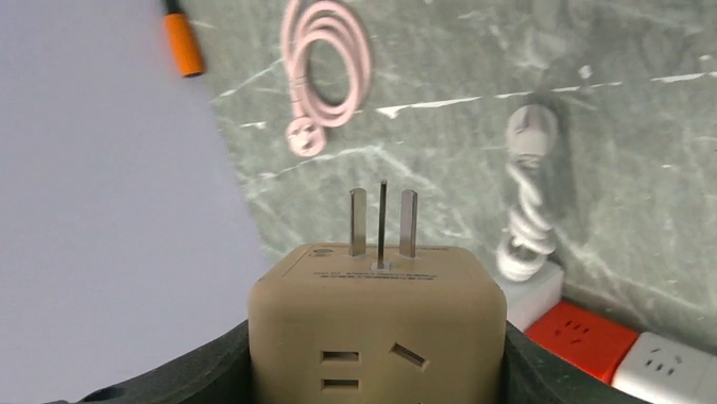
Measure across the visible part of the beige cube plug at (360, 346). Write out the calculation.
Physical size ≈ 5.3 cm
Endpoints: (250, 346), (504, 346)
Apparent size = 504 − 250 = 254 px
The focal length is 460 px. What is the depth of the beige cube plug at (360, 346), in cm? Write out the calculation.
Depth = focal length × physical size ÷ apparent size = 460 × 5.3 ÷ 254 = 9.6 cm
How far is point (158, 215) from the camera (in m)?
0.53
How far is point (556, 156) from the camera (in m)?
0.31
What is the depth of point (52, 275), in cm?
45.5
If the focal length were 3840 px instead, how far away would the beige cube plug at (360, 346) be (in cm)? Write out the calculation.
Depth = focal length × physical size ÷ apparent size = 3840 × 5.3 ÷ 254 = 80.1 cm
